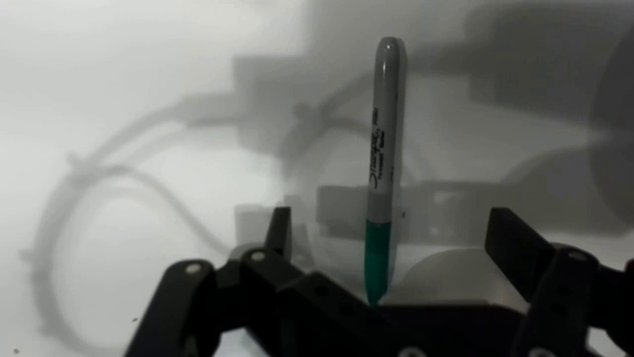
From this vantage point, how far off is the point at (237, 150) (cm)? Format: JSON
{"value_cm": 18.4}
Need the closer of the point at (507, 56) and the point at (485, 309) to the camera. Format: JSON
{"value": "point at (485, 309)"}
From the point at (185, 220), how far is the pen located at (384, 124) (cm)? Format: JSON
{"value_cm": 11.6}
